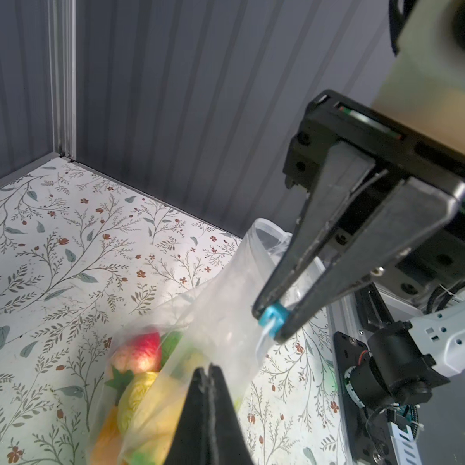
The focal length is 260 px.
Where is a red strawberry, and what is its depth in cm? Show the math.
Pixel: (137, 357)
Opposite edges: (111, 357), (161, 351)
Size in the image = sqrt((161 - 111)^2 + (357 - 351)^2) = 50 px
Physical size ≈ 5.5 cm
Distance = focal length * physical size / size in the image = 260 * 5.5 / 50 = 28.6 cm
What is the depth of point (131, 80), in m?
0.57
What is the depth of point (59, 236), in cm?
47.4
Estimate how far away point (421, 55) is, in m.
0.07
